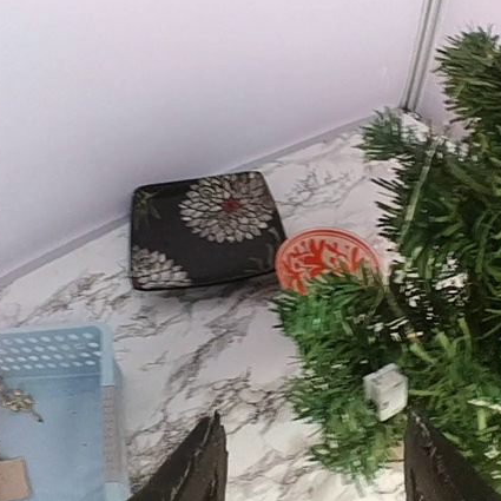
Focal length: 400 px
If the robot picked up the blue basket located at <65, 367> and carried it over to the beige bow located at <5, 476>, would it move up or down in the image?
down
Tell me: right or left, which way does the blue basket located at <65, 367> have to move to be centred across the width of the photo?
right
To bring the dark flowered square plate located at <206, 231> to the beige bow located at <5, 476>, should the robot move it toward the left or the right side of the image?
left
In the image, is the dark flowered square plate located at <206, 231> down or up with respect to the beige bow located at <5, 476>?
up
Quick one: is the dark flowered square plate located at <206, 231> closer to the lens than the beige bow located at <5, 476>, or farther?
farther
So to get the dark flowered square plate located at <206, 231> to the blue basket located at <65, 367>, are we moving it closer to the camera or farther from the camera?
closer
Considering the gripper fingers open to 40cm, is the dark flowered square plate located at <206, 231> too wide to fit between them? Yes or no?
No.
